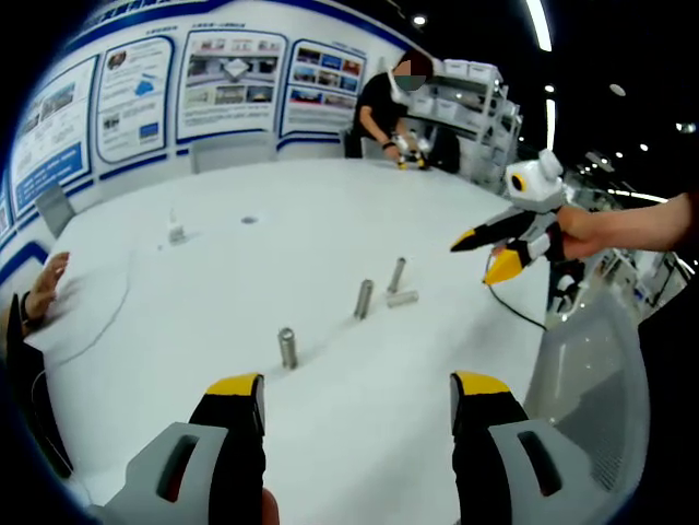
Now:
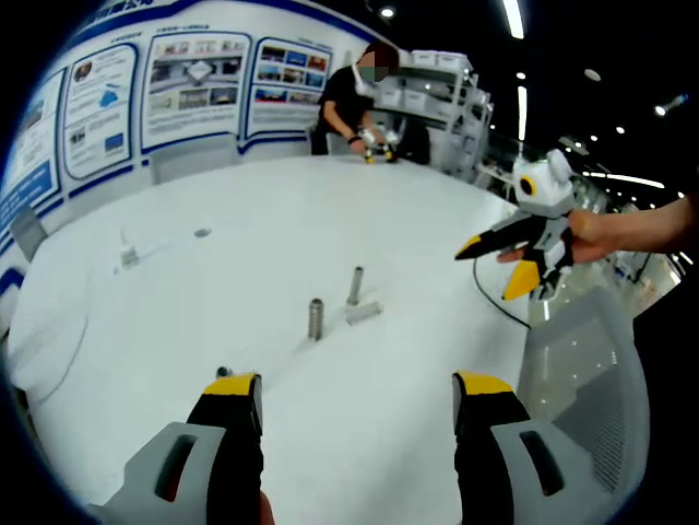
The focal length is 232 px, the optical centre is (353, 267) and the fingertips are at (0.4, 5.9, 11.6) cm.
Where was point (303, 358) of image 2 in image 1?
[346, 334]
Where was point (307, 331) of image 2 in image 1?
[354, 309]
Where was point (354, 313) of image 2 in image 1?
[393, 299]
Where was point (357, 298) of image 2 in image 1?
[397, 286]
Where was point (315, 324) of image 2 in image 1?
[362, 302]
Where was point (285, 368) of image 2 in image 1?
[331, 340]
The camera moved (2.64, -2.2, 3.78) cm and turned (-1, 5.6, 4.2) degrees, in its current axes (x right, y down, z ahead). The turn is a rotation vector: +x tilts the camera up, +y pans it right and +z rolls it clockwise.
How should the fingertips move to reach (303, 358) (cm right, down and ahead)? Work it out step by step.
Same point in image 1: (346, 334)
Lens distortion: too large to triangulate
Estimated depth: about 23.5 cm
Right of the camera: about -5.5 cm
Down from the camera: about 9.9 cm
From the fingertips = (right, down, depth) - fingertips = (-5.5, 9.9, 23.5) - (0.4, 5.9, 11.6) = (-5.9, 4.0, 11.9) cm
Would closing now pinch that exact spot? no
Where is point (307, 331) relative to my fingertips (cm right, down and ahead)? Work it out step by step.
Same point in image 1: (354, 309)
Lens distortion: too large to triangulate
Estimated depth: about 26.6 cm
Right of the camera: about -5.5 cm
Down from the camera: about 7.7 cm
From the fingertips = (right, down, depth) - fingertips = (-5.5, 7.7, 26.6) - (0.4, 5.9, 11.6) = (-5.9, 1.8, 15.0) cm
Would closing now pinch that exact spot? no
